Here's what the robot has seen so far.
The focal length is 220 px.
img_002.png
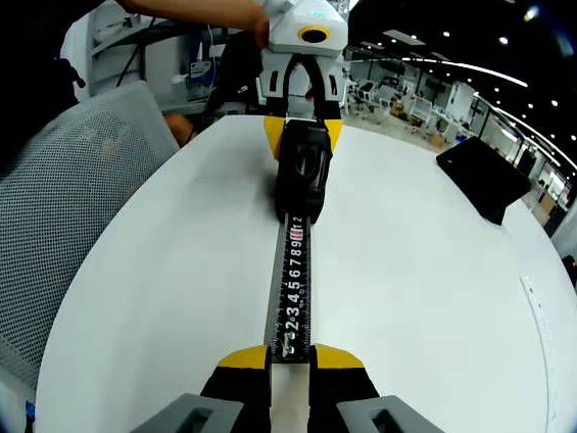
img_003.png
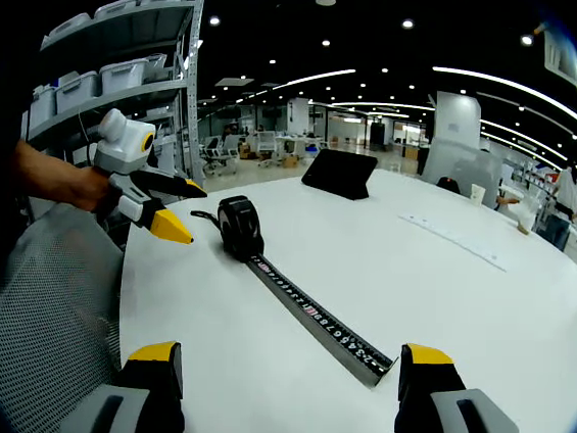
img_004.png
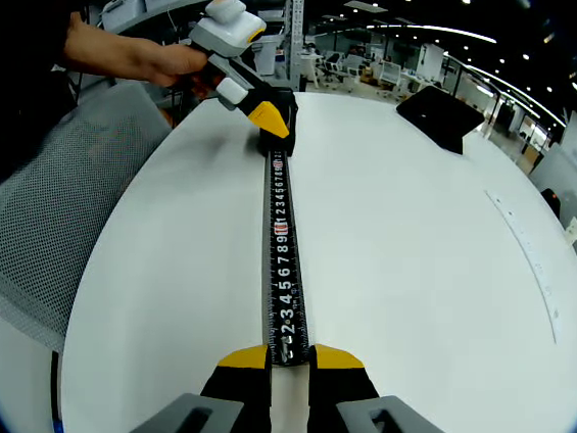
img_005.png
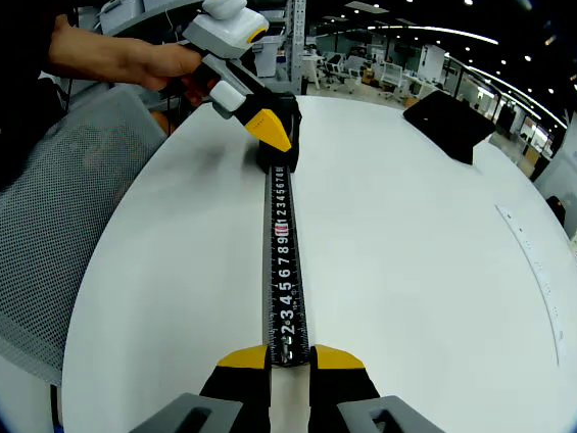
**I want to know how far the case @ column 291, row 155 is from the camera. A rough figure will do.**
The case @ column 291, row 155 sits about 24 centimetres away.

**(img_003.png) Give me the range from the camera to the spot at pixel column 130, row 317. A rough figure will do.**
Close to 19 centimetres.

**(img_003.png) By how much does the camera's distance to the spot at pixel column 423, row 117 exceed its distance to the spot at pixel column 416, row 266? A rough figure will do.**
Around 439 centimetres deeper.

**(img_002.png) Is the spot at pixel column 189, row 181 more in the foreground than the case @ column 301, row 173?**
no

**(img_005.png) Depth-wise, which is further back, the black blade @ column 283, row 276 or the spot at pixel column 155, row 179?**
The spot at pixel column 155, row 179 lies farther out.

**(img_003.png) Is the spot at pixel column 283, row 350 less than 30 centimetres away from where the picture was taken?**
yes

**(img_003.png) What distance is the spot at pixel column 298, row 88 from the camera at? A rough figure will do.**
It's roughly 504 centimetres from the lens.

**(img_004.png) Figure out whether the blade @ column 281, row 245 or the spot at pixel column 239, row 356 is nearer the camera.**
It looks like the spot at pixel column 239, row 356 is nearer.

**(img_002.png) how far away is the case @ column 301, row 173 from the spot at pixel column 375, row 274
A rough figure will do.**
Around 11 centimetres.

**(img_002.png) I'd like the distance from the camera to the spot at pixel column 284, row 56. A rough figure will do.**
19 centimetres from the camera.

